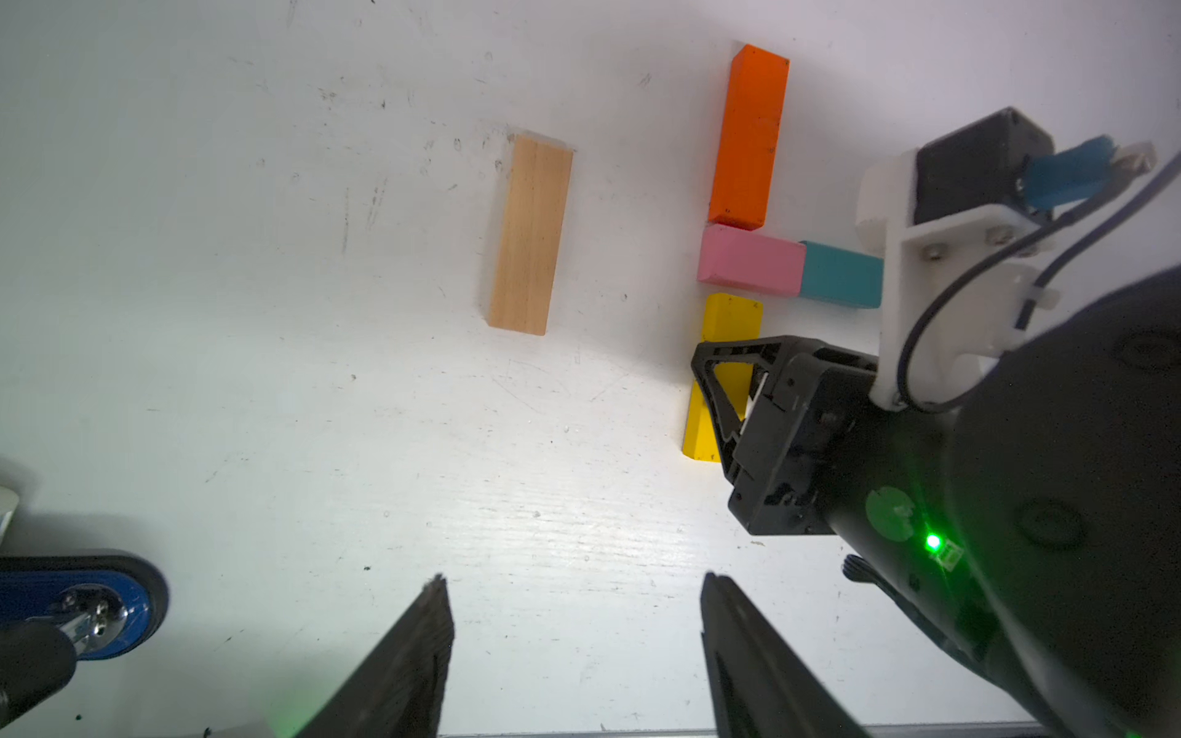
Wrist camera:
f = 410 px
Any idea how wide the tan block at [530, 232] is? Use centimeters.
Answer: 2.8
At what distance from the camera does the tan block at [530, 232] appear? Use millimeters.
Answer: 207
